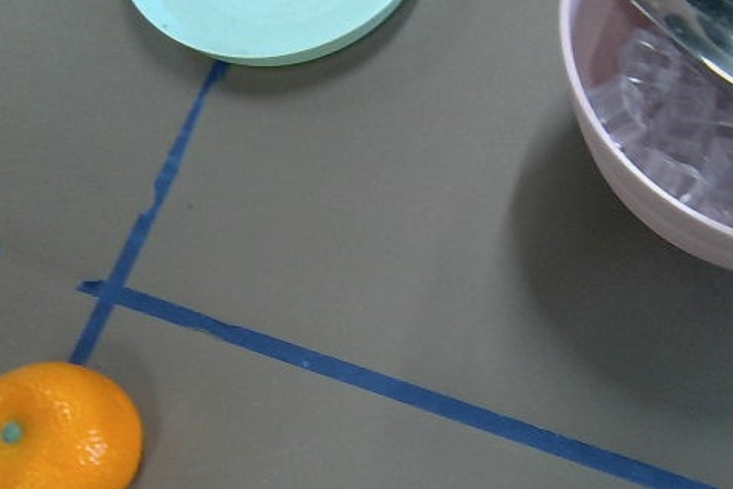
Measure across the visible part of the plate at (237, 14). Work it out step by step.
Real span ≈ 13.8 cm
Edges: (145, 16), (386, 16)
Apparent span = 386 - 145 = 241 px
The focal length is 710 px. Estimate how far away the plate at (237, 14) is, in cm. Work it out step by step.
Distance from the camera = focal length * real span / apparent span = 710 * 13.8 / 241 = 40.7 cm
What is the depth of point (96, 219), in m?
0.382
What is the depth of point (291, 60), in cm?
38.9
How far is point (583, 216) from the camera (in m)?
0.360
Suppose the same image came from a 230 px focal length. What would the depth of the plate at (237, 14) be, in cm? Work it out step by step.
Distance from the camera = focal length * real span / apparent span = 230 * 13.8 / 241 = 13.2 cm
